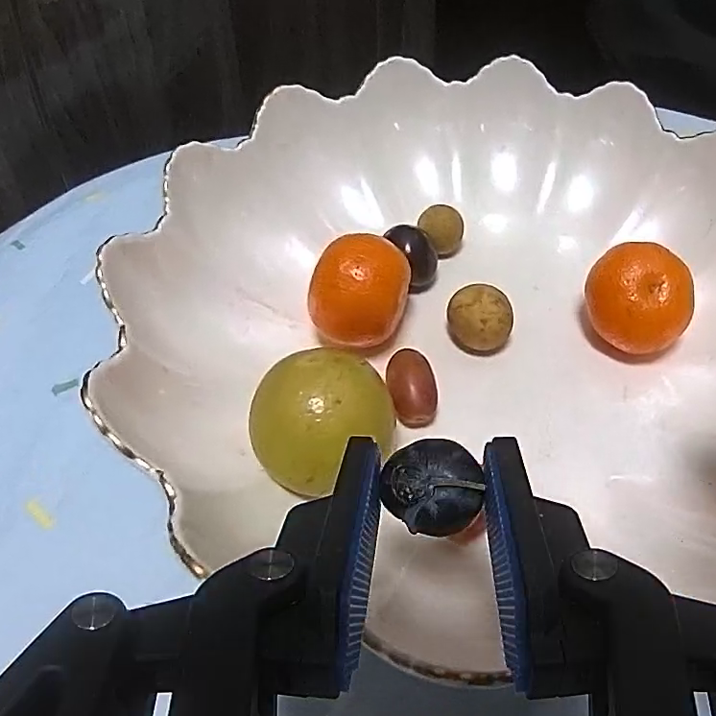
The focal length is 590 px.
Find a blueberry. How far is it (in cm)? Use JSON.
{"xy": [429, 481], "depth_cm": 11.2}
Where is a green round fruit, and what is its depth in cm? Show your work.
Position in the image: (318, 398)
Opposite edges: (257, 456), (380, 377)
Span in pixels = √((380 − 257)² + (456 − 377)²) = 146 px
Real span ≈ 4.6 cm
Distance from the camera = focal length × real span ÷ span in pixels = 590 × 4.6 ÷ 146 = 18.6 cm
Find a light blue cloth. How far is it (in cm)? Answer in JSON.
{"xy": [61, 520], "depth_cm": 18.2}
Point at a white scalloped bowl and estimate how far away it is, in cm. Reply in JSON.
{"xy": [690, 459], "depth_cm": 20.2}
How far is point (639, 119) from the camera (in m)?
0.276
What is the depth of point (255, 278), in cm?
24.9
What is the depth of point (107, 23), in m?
0.353
